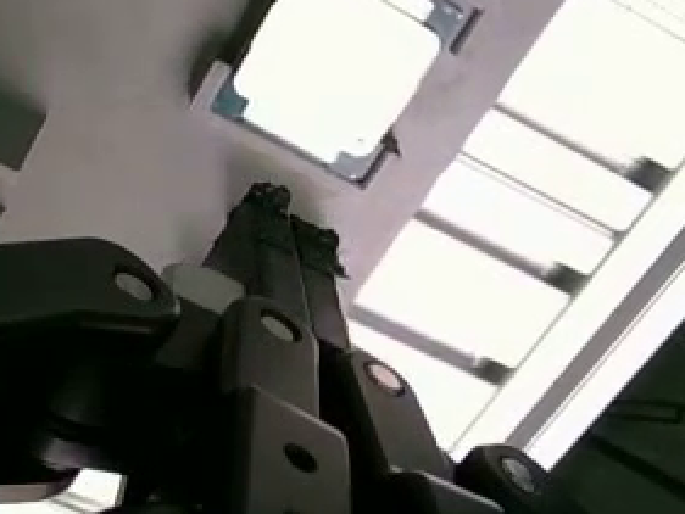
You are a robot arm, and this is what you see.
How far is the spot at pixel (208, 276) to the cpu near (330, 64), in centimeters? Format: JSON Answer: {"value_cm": 12.9}
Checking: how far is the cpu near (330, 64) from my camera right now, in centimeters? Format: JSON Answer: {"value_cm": 25.5}
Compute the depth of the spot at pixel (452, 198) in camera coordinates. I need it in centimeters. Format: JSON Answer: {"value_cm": 30.1}
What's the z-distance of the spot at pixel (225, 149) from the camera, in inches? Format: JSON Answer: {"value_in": 11.0}
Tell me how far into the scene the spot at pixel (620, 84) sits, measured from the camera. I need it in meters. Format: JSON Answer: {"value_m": 0.289}
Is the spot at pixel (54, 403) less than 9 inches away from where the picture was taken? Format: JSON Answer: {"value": true}
